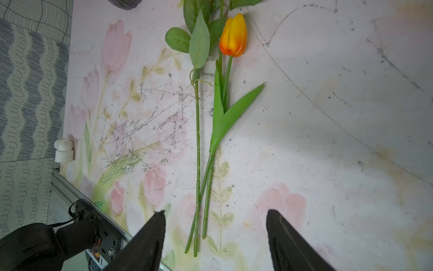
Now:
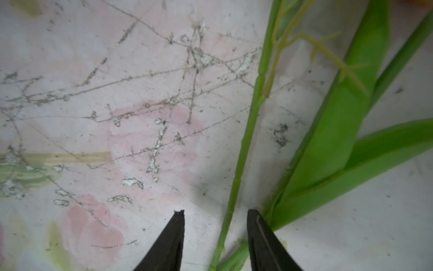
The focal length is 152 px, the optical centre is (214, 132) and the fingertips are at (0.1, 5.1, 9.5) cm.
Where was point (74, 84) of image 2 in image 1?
[148, 118]
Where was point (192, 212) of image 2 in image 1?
[189, 158]
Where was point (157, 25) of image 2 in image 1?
[170, 90]
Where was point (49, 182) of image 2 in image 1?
[140, 161]
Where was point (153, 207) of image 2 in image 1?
[175, 161]
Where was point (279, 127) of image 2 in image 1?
[210, 110]
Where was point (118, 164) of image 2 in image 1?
[162, 144]
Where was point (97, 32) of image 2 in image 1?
[154, 99]
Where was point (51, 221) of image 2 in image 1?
[140, 181]
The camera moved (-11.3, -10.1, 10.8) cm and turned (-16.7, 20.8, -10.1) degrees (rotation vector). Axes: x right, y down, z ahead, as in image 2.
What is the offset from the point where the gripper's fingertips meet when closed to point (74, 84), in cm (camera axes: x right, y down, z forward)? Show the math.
In image 1: (148, 118)
Lens distortion: small
Corrected for the turn = (148, 118) rotated by (16.7, -20.8, 10.1) degrees = (63, 36)
Shift in y = 36 - 84 = -48 px
Pixels from centre = 36 - 132 = -96 px
Depth = (focal length * move down - pixels from centre * move ahead) / shift = (152 * (-10.1) - (-96) * 10.8) / (-48) = (-1535.2 - (-1036.8)) / (-48) = -498.4 / (-48) = 10.4 cm
Right of the camera ~ -9.6 cm
Down from the camera ~ -3.1 cm
From the fingertips = (right, down, depth) - fingertips = (-9.6, -3.1, 10.4) - (0.1, 5.1, 9.5) = (-9.7, -8.2, 0.9) cm
Between the fingers? no
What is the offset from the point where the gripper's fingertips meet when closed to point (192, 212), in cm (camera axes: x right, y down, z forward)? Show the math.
In image 1: (189, 158)
Lens distortion: small
Corrected for the turn = (189, 158) rotated by (16.7, -20.8, 10.1) degrees = (125, 103)
Shift in y = 103 - 212 = -109 px
Pixels from centre = 103 - 132 = -29 px
Depth = (focal length * move down - pixels from centre * move ahead) / shift = (152 * (-10.1) - (-29) * 10.8) / (-109) = (-1535.2 - (-313.2)) / (-109) = -1222 / (-109) = 11.2 cm
Right of the camera ~ -1.6 cm
Down from the camera ~ 5.6 cm
From the fingertips = (right, down, depth) - fingertips = (-1.6, 5.6, 11.2) - (0.1, 5.1, 9.5) = (-1.7, 0.5, 1.7) cm
Between the fingers? maybe
